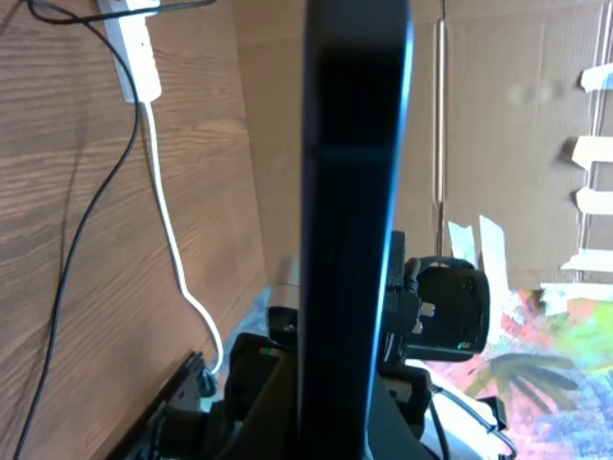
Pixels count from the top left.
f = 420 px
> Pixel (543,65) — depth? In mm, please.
831 mm
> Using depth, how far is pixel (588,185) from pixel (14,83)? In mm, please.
1016 mm
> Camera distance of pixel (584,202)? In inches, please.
35.3 in
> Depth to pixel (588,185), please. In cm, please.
88.4 cm
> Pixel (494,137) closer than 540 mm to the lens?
nope
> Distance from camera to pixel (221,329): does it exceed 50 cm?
yep
